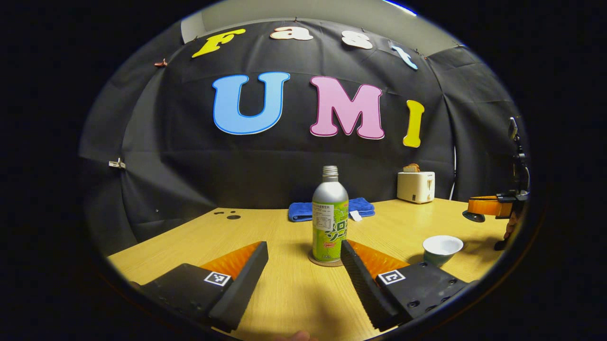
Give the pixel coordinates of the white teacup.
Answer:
(442, 248)

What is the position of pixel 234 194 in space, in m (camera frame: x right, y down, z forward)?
(-0.279, 0.096, 0.579)

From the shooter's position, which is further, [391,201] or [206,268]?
[391,201]

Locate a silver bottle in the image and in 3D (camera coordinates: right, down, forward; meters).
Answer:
[330, 215], at (0.045, 0.075, 0.229)

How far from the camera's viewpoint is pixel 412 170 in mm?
630

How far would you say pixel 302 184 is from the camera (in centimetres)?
61.2

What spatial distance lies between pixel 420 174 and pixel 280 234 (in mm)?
650

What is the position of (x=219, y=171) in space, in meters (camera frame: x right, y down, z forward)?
(-0.333, -0.010, 0.544)

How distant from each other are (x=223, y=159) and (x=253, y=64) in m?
0.495

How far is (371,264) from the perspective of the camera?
88 millimetres

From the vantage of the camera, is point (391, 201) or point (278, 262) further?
point (391, 201)

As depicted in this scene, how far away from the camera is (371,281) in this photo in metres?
0.066

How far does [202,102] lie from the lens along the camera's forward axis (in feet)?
1.526

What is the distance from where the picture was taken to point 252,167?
0.565m

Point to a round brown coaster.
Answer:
(325,264)

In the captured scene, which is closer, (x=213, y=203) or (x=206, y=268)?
(x=206, y=268)

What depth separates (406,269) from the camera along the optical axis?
0.062 meters

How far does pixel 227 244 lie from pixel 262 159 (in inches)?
14.52

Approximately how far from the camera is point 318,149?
58.6cm

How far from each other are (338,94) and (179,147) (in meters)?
0.725
